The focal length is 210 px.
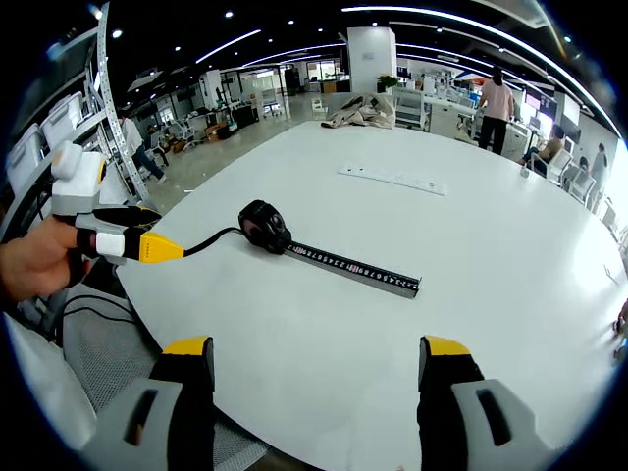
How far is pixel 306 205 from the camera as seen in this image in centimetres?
45.3

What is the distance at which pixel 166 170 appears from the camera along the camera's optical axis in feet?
10.631

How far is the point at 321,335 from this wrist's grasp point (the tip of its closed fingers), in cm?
14.2

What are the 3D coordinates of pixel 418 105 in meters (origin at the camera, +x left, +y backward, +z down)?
(-1.434, -2.235, -1.950)

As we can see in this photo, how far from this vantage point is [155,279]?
0.348m

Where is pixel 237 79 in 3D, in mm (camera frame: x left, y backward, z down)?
(2185, -4085, -4444)

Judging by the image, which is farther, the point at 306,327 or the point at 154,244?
the point at 306,327

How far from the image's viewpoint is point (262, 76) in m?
4.415

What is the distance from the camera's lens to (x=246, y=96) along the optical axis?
14.329ft

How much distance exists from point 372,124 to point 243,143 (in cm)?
310.2

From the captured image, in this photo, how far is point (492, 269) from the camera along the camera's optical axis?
0.921ft

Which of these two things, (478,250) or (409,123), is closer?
(478,250)

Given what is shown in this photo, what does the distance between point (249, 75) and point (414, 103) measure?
4.706 meters

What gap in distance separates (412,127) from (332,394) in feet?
10.046

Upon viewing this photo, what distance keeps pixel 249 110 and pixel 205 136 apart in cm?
124.4

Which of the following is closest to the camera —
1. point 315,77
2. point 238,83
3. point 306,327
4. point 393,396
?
point 393,396

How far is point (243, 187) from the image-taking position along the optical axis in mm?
553

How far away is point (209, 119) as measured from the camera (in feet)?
12.619

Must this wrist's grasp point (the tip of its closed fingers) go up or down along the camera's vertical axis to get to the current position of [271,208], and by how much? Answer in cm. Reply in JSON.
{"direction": "up", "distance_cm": 11.7}

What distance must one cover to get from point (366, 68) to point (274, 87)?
2587mm

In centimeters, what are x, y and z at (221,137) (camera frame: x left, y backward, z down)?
(211.5, -379.0, -228.9)

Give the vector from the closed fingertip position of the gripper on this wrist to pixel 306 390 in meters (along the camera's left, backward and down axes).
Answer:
(0.017, -0.078, 0.116)

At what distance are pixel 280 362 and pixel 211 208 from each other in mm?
437

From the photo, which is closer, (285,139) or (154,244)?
(154,244)

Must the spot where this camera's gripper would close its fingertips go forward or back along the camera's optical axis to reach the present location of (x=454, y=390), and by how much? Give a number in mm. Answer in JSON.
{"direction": "back", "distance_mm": 74}

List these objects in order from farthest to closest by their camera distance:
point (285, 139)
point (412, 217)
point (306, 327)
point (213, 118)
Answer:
point (213, 118), point (285, 139), point (412, 217), point (306, 327)

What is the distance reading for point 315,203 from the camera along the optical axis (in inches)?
17.99
